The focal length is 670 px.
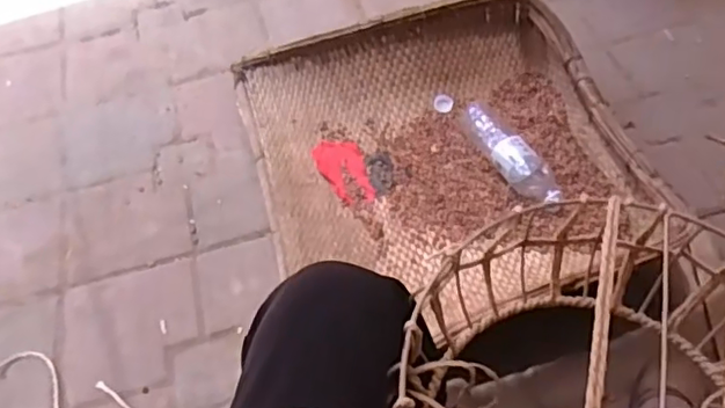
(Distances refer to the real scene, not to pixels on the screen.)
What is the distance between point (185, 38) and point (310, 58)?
14.37 inches

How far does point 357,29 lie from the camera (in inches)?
47.03

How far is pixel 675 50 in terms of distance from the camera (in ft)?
4.23

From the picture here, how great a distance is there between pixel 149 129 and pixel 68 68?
28.5 cm

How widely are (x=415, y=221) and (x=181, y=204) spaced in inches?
15.85

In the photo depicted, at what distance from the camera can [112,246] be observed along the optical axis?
1.13m

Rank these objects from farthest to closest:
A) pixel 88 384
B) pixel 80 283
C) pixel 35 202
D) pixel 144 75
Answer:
pixel 144 75 → pixel 35 202 → pixel 80 283 → pixel 88 384

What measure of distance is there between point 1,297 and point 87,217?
18.3cm

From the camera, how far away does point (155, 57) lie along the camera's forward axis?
1401 mm

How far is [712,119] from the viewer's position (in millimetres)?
1163

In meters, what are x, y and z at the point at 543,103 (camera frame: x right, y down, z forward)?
(0.320, -0.177, 1.172)

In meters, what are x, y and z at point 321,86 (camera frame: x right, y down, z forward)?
(-0.074, -0.215, 1.225)

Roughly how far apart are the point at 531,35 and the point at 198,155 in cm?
63.3

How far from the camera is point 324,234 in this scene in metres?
1.03

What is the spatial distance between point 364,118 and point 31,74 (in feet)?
2.34

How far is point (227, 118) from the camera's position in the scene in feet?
4.13

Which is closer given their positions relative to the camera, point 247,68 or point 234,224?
point 234,224

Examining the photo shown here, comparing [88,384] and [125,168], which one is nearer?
[88,384]

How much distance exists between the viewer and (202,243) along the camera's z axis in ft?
3.59

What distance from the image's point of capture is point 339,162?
1143mm

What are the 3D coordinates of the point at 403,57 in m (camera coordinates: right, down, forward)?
(0.074, -0.263, 1.198)

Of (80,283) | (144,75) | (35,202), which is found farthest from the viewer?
(144,75)

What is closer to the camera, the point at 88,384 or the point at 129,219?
the point at 88,384
